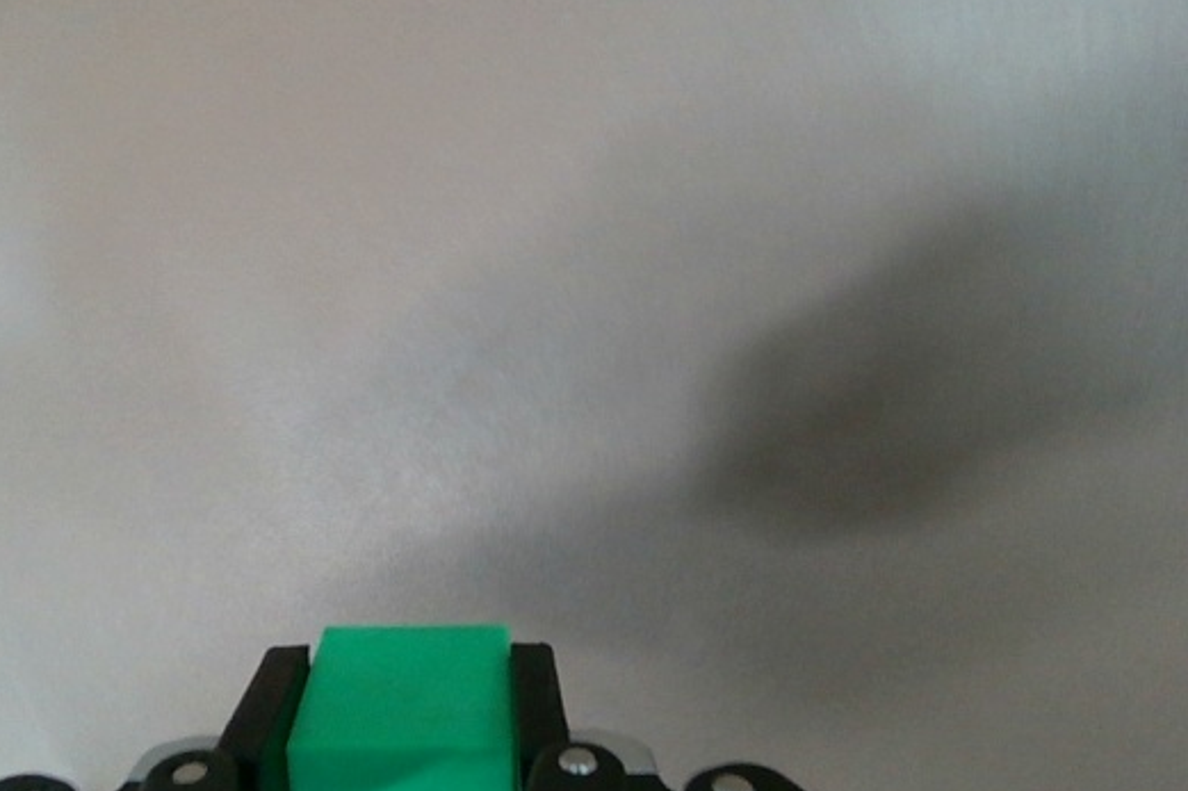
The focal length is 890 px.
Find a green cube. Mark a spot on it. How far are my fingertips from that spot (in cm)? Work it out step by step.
Where the fingertips would meet: pixel (408, 689), depth: about 16.4 cm
Green cube: pixel (397, 762), depth: about 12.6 cm
Ahead = object depth - fingertip depth = 12.6 - 16.4 = -3.8 cm
Right of the fingertips: about 0.1 cm
Down from the fingertips: about -0.3 cm
Straight-line distance = sqrt(ahead^2 + right^2 + down^2) = sqrt((-3.8)^2 + 0.1^2 + (-0.3)^2) = 3.8 cm
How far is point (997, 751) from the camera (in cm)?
20.5
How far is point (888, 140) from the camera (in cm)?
18.5
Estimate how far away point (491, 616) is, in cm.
26.6
